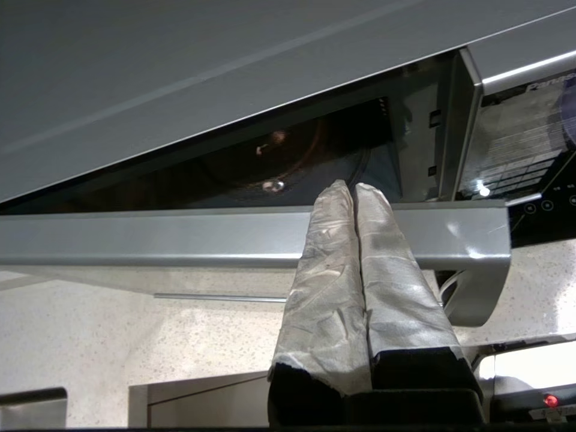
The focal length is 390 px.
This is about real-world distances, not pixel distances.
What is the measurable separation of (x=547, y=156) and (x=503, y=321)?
7.63 inches

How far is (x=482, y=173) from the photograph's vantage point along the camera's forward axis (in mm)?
328

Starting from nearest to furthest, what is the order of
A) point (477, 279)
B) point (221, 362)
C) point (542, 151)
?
1. point (477, 279)
2. point (542, 151)
3. point (221, 362)

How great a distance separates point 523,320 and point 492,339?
41 millimetres

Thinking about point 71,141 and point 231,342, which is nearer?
point 71,141

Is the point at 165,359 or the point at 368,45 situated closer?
the point at 368,45

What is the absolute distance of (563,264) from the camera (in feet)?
1.36

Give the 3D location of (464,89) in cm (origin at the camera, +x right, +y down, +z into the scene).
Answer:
(11.6, -8.4, 25.1)

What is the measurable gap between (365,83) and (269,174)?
258 millimetres

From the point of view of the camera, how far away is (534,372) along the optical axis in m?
0.88

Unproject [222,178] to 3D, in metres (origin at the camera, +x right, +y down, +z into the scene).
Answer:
(-0.086, -0.050, 0.526)

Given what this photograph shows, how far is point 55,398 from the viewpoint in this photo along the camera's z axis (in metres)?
0.60

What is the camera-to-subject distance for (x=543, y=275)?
0.42 m

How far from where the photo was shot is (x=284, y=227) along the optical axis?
0.23 m

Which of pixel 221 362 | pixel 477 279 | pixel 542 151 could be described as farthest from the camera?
pixel 221 362

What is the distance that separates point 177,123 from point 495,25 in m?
0.23

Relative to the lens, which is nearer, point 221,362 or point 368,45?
point 368,45

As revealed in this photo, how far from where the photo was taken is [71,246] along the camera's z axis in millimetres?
273

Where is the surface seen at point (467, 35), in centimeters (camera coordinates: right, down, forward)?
(11.7, -11.8, 24.7)

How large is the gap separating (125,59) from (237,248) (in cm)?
21.4

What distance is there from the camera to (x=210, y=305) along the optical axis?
526mm

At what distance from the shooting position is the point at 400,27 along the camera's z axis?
0.27 m

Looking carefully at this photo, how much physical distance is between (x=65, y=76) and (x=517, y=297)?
505 mm
